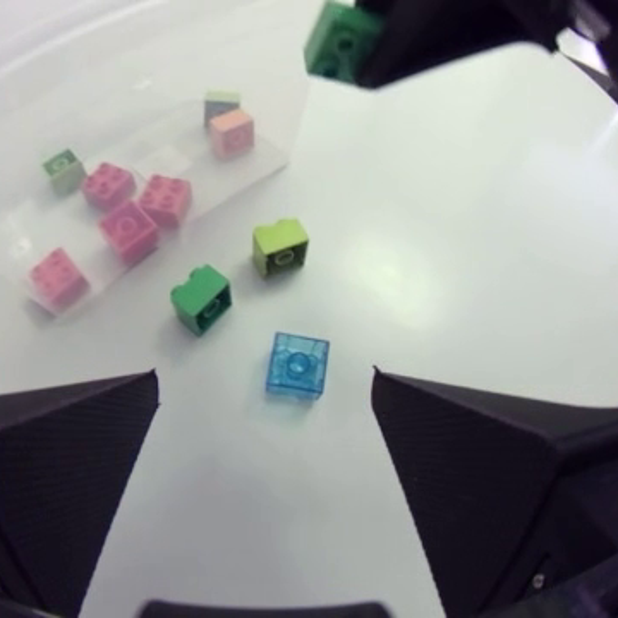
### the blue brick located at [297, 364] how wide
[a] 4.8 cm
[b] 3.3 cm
b

